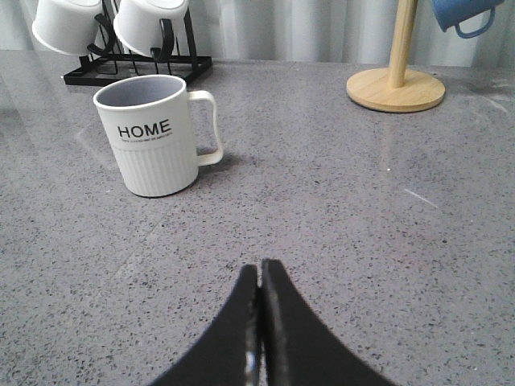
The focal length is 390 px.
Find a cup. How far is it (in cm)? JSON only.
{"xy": [143, 110], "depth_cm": 31.9}
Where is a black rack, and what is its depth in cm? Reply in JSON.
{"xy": [115, 66], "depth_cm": 69.5}
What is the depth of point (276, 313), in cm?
8.5
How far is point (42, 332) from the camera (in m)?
0.26
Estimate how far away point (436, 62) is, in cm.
62.0
